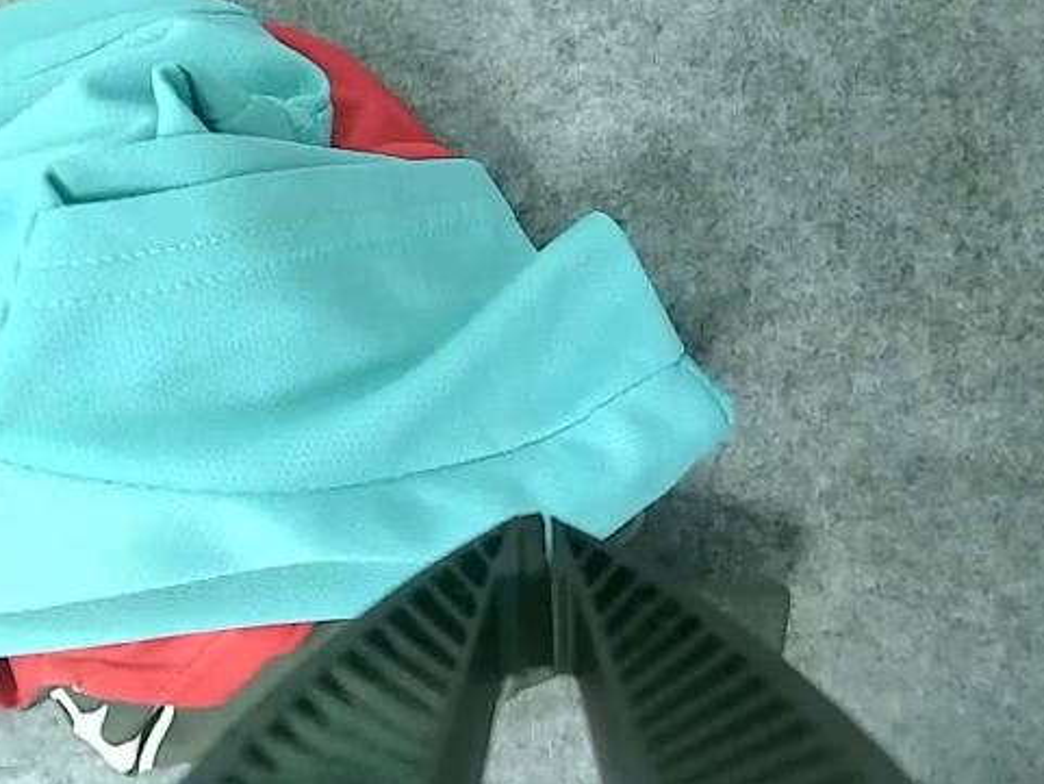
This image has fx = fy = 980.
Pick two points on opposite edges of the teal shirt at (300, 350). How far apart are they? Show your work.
Real span ~ 12.4 cm
Endpoints: (265, 33), (330, 618)
Span in pixels = sqrt((330 - 265)**2 + (618 - 33)**2) = 589 px
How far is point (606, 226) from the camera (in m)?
0.207
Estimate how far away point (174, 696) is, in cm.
24.6
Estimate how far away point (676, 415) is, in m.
0.201
